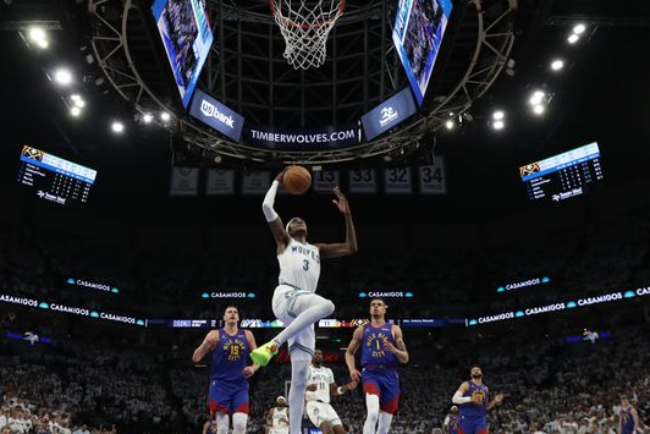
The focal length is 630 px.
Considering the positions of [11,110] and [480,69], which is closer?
[480,69]

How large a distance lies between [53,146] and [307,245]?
27589mm

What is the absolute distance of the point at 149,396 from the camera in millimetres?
32600

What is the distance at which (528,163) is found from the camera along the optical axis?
3286 centimetres

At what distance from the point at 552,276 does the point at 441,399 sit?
9.77 metres

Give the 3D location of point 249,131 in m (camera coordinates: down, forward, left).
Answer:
(-2.53, 18.73, 2.24)

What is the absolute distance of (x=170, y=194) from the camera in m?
31.8

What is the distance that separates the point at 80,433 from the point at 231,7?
16.0m

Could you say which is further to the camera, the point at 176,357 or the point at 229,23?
the point at 176,357

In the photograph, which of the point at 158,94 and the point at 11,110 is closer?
the point at 158,94

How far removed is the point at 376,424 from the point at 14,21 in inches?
549

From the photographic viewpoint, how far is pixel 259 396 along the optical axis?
3284cm

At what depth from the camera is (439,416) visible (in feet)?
101

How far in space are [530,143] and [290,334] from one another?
2709 cm

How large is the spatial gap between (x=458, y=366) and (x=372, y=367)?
99.6 ft

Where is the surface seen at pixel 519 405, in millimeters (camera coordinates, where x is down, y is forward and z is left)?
(8873, 29947, -9142)

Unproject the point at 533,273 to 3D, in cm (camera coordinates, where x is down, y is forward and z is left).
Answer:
(330, 3737, -1208)

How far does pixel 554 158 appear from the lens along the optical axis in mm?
29219

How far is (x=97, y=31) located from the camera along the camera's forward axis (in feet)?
48.0

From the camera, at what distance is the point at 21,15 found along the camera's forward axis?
16.1 m

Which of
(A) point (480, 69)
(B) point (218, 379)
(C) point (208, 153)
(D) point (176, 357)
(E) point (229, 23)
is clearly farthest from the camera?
(D) point (176, 357)

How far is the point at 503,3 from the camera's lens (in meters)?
13.9

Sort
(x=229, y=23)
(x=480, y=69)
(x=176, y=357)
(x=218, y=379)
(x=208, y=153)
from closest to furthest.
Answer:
(x=218, y=379) < (x=480, y=69) < (x=208, y=153) < (x=229, y=23) < (x=176, y=357)
